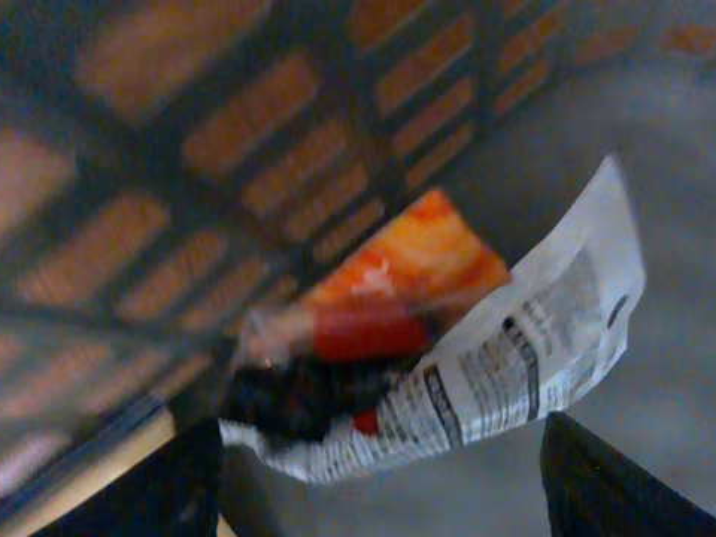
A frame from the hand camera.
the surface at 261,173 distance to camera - 101 mm
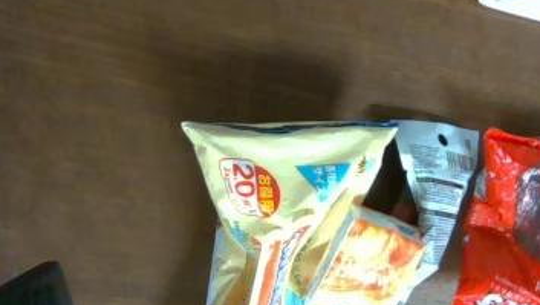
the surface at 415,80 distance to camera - 363 mm
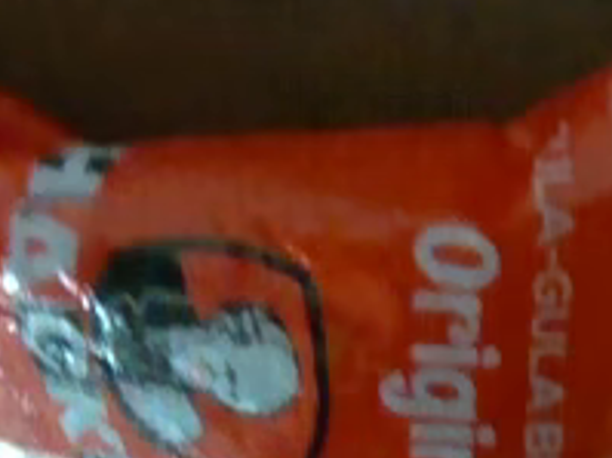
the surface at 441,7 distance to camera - 84 mm
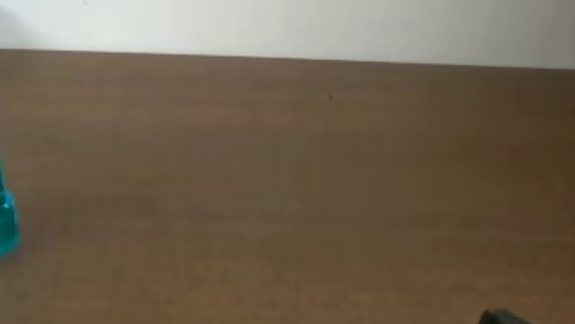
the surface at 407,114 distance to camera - 560 mm
